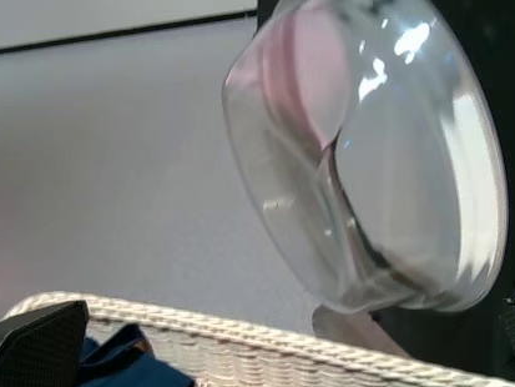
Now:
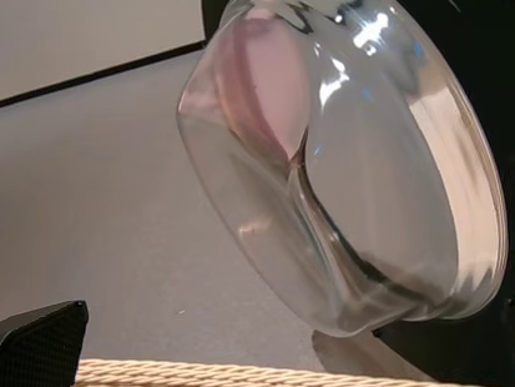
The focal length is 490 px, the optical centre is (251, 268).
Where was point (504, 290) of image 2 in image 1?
[495, 290]
